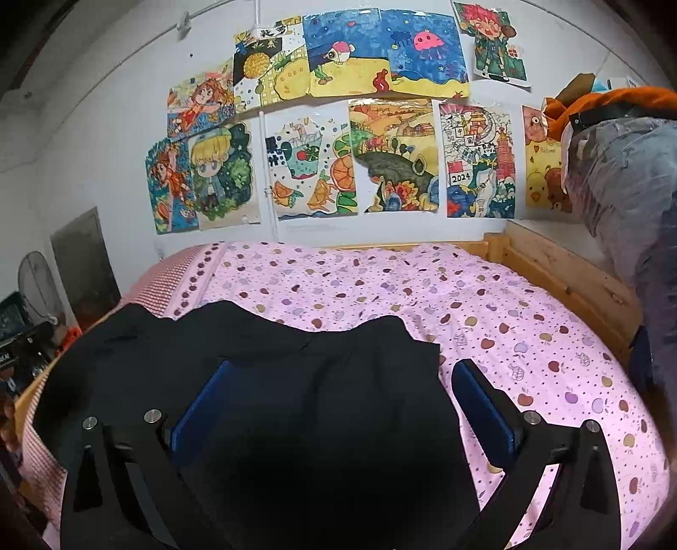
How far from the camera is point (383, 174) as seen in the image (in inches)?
28.02

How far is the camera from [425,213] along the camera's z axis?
29.33 inches

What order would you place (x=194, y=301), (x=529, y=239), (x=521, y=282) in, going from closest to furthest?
(x=521, y=282) < (x=194, y=301) < (x=529, y=239)

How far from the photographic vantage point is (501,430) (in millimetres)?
62

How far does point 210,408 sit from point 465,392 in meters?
0.102

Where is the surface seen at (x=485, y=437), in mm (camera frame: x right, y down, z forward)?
(51, 53, 70)

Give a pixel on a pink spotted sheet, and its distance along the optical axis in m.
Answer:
[466, 305], 0.381 m

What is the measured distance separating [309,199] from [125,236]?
2.982 ft

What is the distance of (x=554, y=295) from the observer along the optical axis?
42.5 cm

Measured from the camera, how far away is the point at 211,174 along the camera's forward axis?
748 mm

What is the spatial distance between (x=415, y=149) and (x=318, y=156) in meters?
0.285

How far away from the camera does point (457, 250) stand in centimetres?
60.2

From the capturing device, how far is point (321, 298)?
499mm

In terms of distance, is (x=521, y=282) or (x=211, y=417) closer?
(x=211, y=417)

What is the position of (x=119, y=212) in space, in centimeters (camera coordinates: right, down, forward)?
(-100.6, -33.6, 84.5)

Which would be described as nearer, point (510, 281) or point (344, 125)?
point (510, 281)

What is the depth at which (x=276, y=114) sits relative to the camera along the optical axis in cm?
65.7

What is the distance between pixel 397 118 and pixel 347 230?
0.380m
